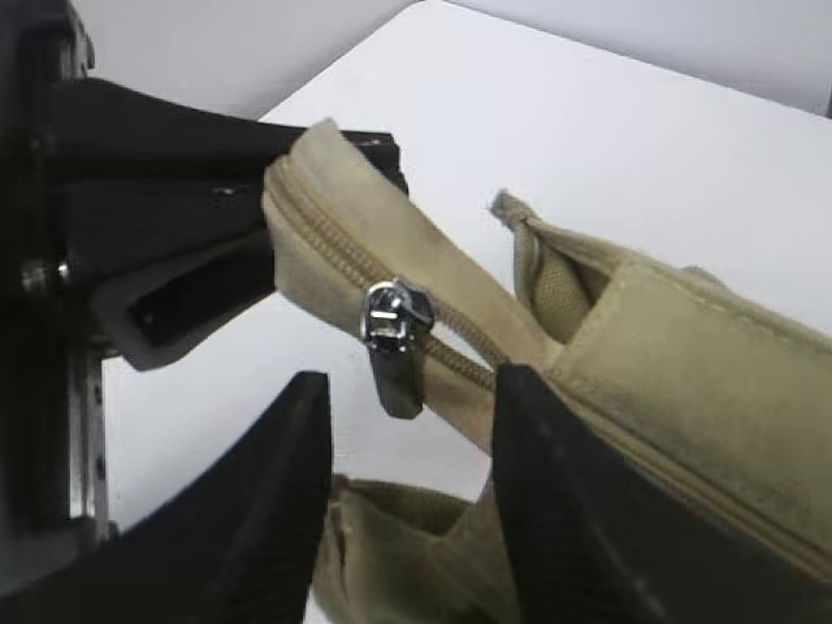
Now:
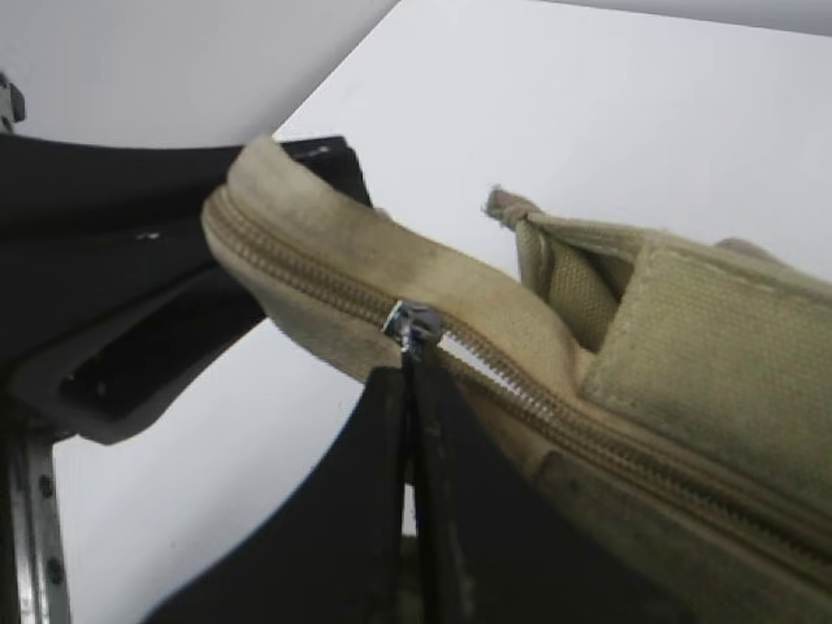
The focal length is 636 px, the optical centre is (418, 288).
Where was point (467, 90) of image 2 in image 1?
[463, 109]
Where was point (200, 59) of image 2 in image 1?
[208, 35]
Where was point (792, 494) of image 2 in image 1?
[718, 479]
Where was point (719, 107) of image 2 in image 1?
[692, 162]
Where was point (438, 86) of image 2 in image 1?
[436, 100]
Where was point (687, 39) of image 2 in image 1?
[671, 96]
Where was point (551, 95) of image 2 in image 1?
[541, 126]
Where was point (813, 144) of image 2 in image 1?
[769, 208]
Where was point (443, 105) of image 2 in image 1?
[439, 119]
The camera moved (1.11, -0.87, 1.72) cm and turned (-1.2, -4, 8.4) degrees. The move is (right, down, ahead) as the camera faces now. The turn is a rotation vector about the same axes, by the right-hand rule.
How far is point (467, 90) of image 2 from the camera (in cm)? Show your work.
In image 1: (463, 109)
Lens distortion: small
Without the rotation = (463, 109) rotated by (1.2, 4, -8.4) degrees = (480, 85)
Shift in x = 480 - 467 = 13 px
Pixels from centre = 480 - 418 = 62 px
Depth = (focal length · move right - pixels from centre · move ahead) / shift = (636 · 1.11 - 62 · 1.72) / 13 = (705.96 - 106.64) / 13 = 599.32 / 13 = 46.1 cm
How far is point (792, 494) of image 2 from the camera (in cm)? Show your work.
In image 1: (718, 479)
Lens distortion: small
Without the rotation = (718, 479) rotated by (1.2, 4, -8.4) degrees = (797, 421)
Shift in y = 421 - 494 = -73 px
Pixels from centre = 421 - 288 = 133 px
Depth = (focal length · move down - pixels from centre · move ahead) / shift = (636 · (-0.87) - 133 · 1.72) / (-73) = (-553.32 - 228.76) / (-73) = -782.08 / (-73) = 10.7 cm
